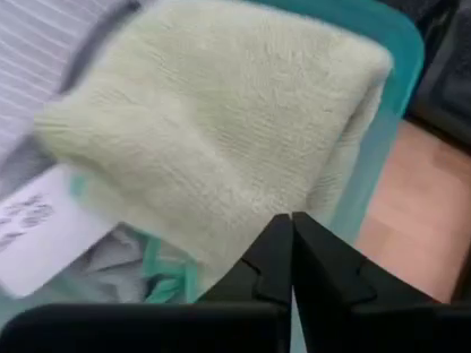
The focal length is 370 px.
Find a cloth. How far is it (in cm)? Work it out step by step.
Location: (210, 123)
Edge pixels: (129, 223), (320, 22)
Size in the image = √((320 - 129)² + (223 - 22)²) = 277 px
Physical size ≈ 10.6 cm
Distance from the camera = focal length · physical size / size in the image = 370 · 10.6 / 277 = 14.2 cm
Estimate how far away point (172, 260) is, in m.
0.15
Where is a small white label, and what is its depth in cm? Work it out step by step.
Location: (33, 234)
Edge pixels: (9, 198), (64, 268)
Size in the image = √((64 - 9)² + (268 - 198)²) = 89 px
Physical size ≈ 3.5 cm
Distance from the camera = focal length · physical size / size in the image = 370 · 3.5 / 89 = 14.6 cm
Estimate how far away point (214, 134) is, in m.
0.13
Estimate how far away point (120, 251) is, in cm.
15.5
